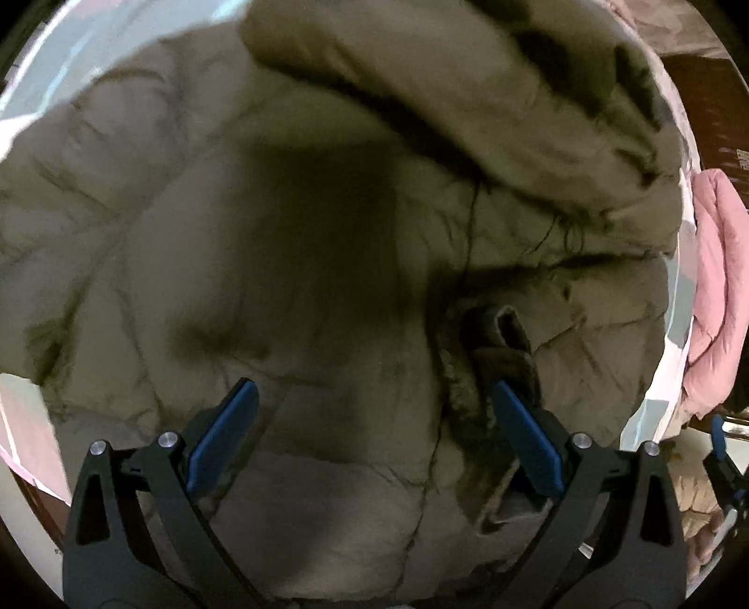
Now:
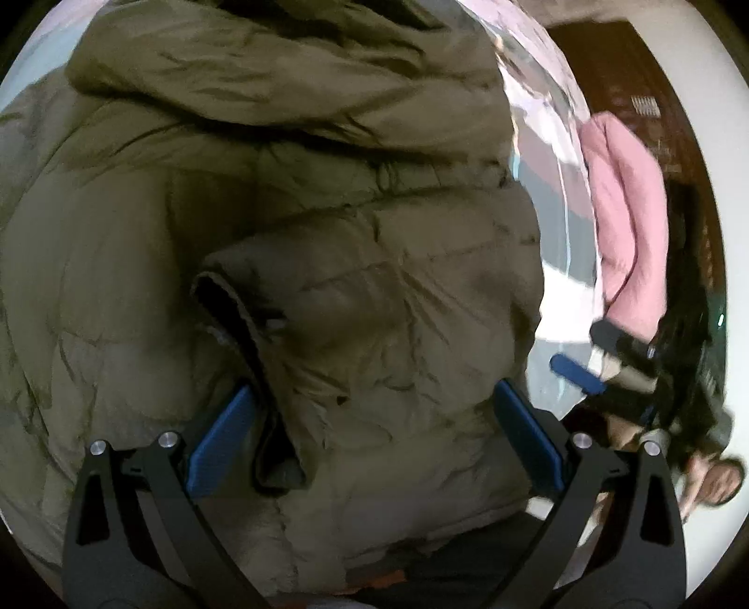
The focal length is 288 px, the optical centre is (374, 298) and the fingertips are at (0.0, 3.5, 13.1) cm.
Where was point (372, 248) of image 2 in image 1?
[565, 315]
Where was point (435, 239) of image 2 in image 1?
[606, 311]
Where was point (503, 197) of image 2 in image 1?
[652, 273]
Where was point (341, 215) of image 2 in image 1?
[547, 279]
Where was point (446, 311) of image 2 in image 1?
[599, 375]
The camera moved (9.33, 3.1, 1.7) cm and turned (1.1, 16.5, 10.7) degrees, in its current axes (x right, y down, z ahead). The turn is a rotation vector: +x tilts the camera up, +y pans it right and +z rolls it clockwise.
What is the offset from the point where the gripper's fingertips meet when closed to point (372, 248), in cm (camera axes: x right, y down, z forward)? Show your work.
Same point in image 1: (565, 315)
Lens distortion: too large to triangulate
Estimated depth ≈ 20.3 cm
Right of the camera = (x - centre x) · depth / focal length = (372 - 374) · 20.3 / 288 = -0.1 cm
Down from the camera = (y - centre y) · depth / focal length = (248 - 298) · 20.3 / 288 = -3.5 cm
Offset = (right, down, depth) - fingertips = (-0.1, -3.5, 20.3) - (0.0, 3.5, 13.1) = (-0.1, -7.0, 7.2) cm
Between the fingers? no
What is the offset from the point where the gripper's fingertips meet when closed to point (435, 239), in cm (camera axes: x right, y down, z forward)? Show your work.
Same point in image 1: (606, 311)
Lens distortion: too large to triangulate
Estimated depth ≈ 22.9 cm
Right of the camera ≈ 5.0 cm
Down from the camera ≈ -4.8 cm
Offset = (right, down, depth) - fingertips = (5.0, -4.8, 22.9) - (0.0, 3.5, 13.1) = (5.0, -8.3, 9.8) cm
Between the fingers? no
